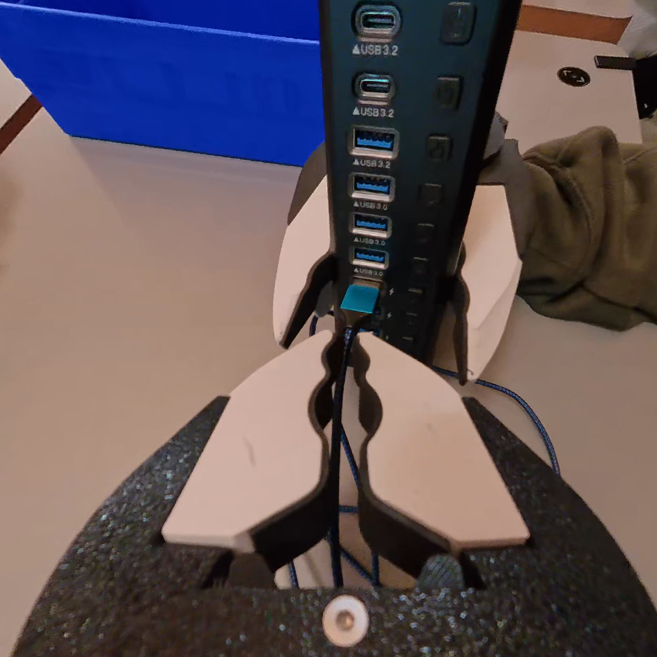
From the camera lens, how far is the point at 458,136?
0.364 feet

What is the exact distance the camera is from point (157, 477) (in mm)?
72

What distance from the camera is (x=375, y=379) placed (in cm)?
9.9

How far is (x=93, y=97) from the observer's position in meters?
0.338

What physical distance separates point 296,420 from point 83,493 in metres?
0.210

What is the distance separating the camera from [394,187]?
126 millimetres

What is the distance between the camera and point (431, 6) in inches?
3.73

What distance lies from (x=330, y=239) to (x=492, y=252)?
2.63 inches

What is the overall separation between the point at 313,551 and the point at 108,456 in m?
0.141

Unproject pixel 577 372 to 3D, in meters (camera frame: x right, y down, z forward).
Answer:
(0.177, 0.032, 0.250)

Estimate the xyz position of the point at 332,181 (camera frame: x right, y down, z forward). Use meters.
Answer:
(0.002, -0.049, 0.132)

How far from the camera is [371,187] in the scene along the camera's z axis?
5.04 inches

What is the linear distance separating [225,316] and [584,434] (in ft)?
0.859

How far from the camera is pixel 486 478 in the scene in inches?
2.71

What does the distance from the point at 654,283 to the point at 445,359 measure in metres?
0.148

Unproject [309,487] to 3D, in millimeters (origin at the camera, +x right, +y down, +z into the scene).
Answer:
(-3, 31, 68)

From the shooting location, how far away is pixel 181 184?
1.151 ft
